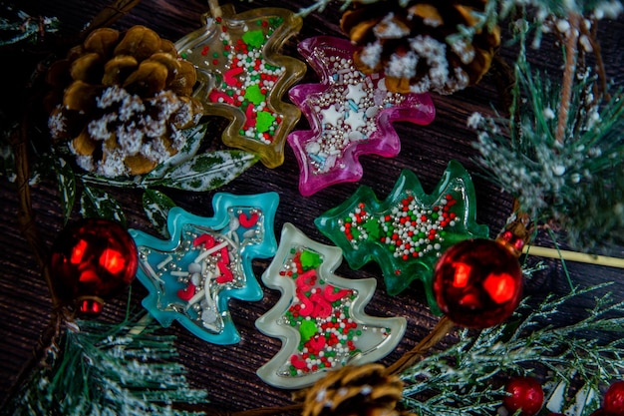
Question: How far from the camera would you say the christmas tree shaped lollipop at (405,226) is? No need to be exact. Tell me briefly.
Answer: Somewhere near 37 cm.

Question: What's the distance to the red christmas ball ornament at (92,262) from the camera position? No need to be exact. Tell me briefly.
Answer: 33 cm from the camera.

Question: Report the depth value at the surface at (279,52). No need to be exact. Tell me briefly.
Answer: 37 cm or so.

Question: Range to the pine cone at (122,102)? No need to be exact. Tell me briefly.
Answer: Maybe 33 cm.

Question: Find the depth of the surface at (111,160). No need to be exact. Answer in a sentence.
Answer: I'd say 34 cm.

